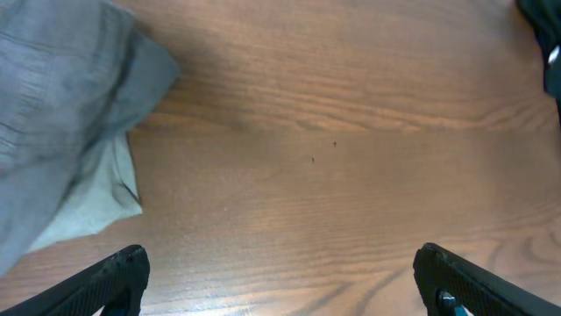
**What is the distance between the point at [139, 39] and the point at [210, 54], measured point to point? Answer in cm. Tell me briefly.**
8.3 cm or so.

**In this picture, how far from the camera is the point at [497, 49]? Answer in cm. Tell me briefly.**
Looks like 53.6 cm.

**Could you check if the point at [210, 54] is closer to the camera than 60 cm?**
yep

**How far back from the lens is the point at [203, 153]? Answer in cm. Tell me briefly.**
Looks like 29.4 cm.

